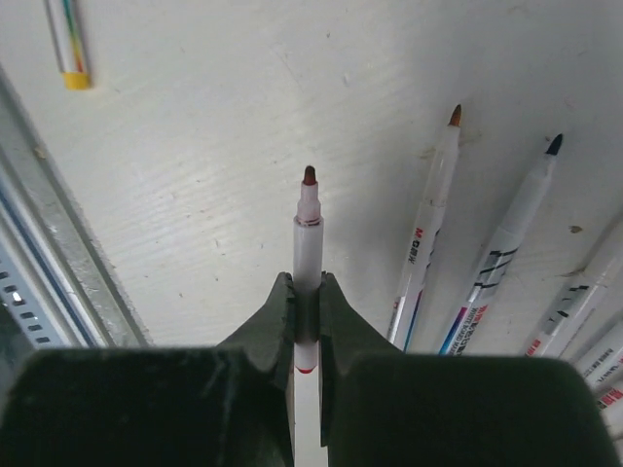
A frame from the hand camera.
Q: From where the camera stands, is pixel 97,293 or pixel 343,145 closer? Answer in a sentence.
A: Of pixel 97,293 and pixel 343,145, the lower depth value goes to pixel 343,145.
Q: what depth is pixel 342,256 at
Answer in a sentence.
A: Pixel 342,256 has a depth from the camera of 17.2 cm.
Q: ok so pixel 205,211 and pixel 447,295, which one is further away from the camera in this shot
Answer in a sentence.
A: Between pixel 205,211 and pixel 447,295, the greater distance from the camera belongs to pixel 205,211.
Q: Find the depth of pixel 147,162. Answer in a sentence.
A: From the lens, pixel 147,162 is about 18.7 cm away.
